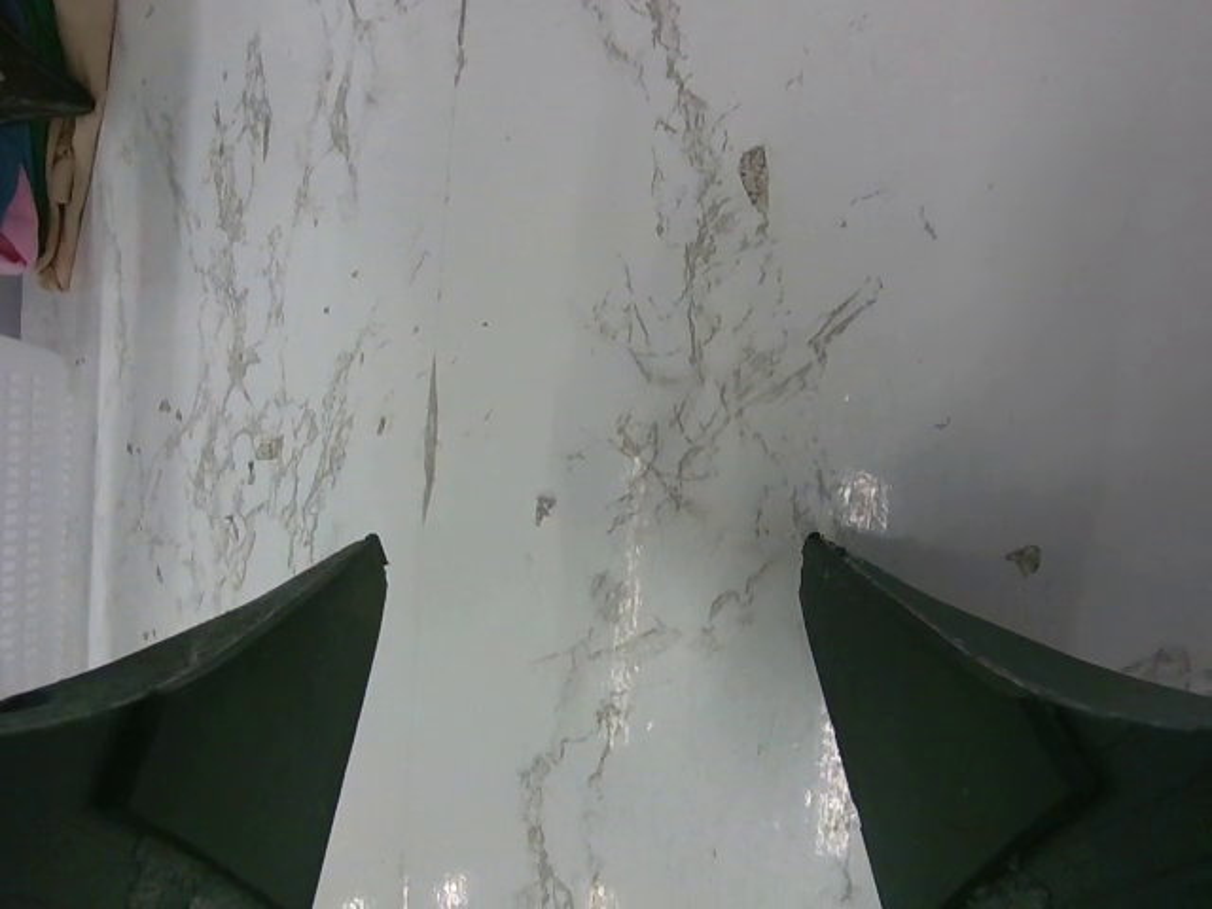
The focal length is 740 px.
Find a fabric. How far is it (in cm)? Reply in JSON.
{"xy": [78, 142], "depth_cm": 46.2}
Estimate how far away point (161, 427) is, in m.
0.401
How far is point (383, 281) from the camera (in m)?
0.259
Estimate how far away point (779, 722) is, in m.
0.158
